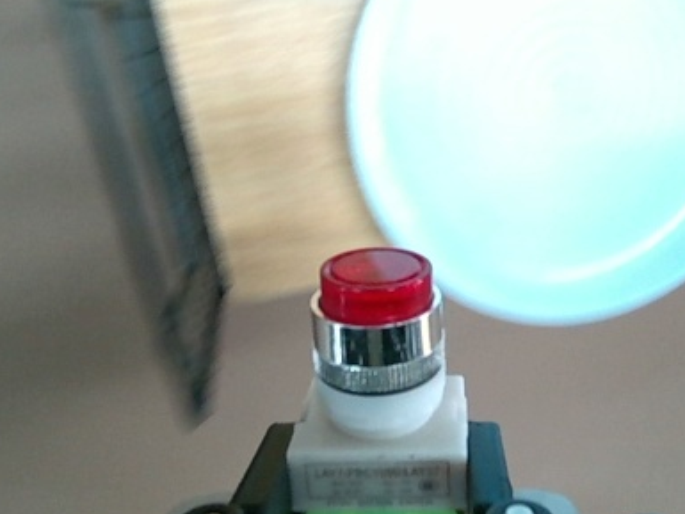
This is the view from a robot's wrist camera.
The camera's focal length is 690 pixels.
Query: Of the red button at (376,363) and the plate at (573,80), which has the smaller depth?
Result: red button
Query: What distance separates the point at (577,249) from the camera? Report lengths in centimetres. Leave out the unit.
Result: 29.5
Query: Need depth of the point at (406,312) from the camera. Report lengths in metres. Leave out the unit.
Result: 0.134
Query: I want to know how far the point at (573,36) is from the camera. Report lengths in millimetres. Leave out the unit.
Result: 264
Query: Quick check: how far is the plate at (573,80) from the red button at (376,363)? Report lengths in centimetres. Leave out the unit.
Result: 18.6
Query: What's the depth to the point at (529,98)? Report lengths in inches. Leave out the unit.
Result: 10.7
